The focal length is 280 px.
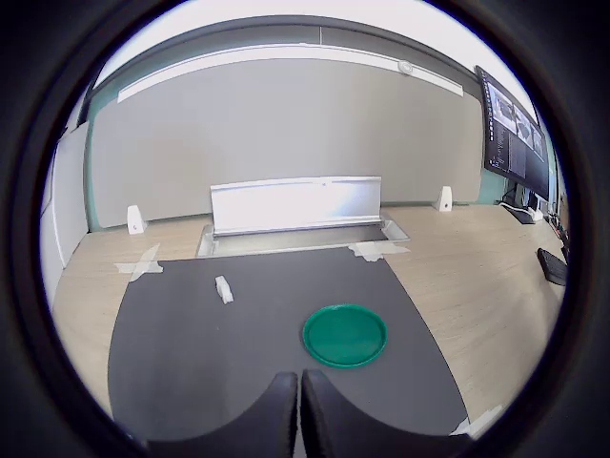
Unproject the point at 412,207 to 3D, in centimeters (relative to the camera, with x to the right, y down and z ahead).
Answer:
(23.3, -6.5, 56.3)

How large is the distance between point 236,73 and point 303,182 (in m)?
0.246

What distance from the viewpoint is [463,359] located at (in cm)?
20.9

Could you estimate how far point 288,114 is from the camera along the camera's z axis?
0.412 m

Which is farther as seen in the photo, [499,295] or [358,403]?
[499,295]

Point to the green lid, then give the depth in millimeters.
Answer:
(346,334), 261 millimeters

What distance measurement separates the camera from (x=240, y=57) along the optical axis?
0.334m

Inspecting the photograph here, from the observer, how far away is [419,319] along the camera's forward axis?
276 millimetres

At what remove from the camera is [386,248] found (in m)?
0.413

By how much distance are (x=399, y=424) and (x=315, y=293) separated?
20.8 centimetres

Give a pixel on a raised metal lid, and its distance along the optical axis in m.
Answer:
(294, 204), 0.484 m

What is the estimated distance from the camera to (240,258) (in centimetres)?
38.2

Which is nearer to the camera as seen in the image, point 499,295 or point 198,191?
point 499,295

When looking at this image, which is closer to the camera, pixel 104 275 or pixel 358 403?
pixel 358 403

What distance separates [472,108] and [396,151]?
288 millimetres

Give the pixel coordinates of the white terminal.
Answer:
[224, 289]

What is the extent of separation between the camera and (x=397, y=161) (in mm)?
491

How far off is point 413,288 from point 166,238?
416mm

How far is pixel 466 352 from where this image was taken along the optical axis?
0.216 m

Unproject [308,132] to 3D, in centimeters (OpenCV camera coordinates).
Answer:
(0.1, -17.9, 43.5)
